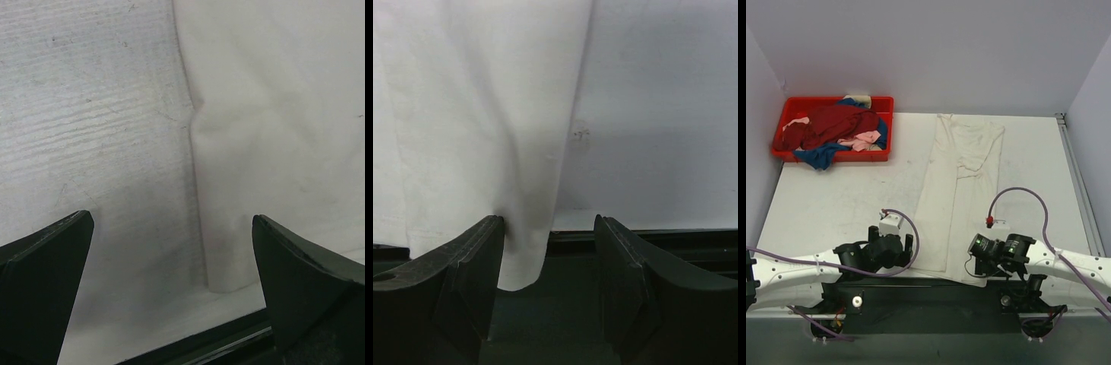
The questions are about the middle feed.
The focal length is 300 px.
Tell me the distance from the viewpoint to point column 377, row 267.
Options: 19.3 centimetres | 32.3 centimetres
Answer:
19.3 centimetres
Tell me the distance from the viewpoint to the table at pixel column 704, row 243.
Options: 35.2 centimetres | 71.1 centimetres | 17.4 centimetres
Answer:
17.4 centimetres
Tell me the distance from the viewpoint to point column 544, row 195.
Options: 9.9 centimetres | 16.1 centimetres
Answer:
16.1 centimetres
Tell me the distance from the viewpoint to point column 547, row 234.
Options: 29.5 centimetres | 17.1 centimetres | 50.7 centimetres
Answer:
17.1 centimetres
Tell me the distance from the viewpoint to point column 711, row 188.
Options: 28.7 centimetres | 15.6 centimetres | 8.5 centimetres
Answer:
15.6 centimetres
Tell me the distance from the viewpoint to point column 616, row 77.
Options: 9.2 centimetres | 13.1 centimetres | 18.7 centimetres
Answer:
13.1 centimetres
